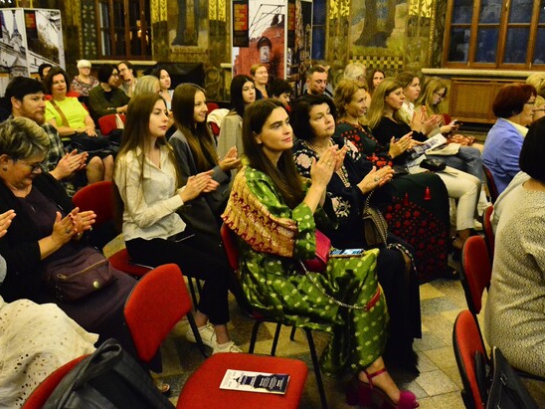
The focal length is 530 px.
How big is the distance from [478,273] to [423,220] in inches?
58.4

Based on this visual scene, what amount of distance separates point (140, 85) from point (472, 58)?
21.8ft

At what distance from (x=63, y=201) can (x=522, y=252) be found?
2.21 meters

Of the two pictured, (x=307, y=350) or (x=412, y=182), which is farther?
(x=412, y=182)

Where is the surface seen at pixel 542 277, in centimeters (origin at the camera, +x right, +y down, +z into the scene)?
(104, 28, 204)

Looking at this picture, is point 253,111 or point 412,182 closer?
point 253,111

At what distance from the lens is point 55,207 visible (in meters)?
2.69

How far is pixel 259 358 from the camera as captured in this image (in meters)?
2.09

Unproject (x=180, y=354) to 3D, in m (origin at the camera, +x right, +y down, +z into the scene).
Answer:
(-0.53, 0.86, 3.02)

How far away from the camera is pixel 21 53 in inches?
356

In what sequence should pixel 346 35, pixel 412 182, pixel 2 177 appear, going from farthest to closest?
1. pixel 346 35
2. pixel 412 182
3. pixel 2 177

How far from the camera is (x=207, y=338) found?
301cm

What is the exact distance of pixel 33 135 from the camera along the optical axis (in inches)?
98.1

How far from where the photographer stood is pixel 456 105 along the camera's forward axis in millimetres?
9835

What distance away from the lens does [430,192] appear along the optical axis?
12.6 feet

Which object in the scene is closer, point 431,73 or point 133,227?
point 133,227

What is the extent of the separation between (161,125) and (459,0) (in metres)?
8.38

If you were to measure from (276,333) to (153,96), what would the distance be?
154 centimetres

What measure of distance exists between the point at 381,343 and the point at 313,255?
552 mm

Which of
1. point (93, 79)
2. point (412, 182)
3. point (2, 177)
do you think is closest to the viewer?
point (2, 177)

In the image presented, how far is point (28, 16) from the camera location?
909 cm

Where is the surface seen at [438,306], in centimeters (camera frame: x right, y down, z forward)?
(113, 69, 361)

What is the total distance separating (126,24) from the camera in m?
12.2
